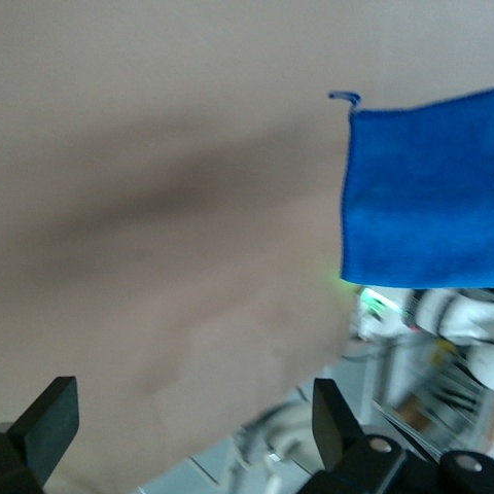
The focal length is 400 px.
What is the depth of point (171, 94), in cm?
57.7
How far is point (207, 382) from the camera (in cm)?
82.6
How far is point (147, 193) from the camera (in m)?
0.61
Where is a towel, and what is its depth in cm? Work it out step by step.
Location: (444, 197)
Edge pixels: (437, 103), (437, 287)
Size in the image = 287 - 103 = 184 px
Real size ≈ 16.5 cm
Distance from the camera = focal length * real size / size in the image = 400 * 16.5 / 184 = 35.9 cm
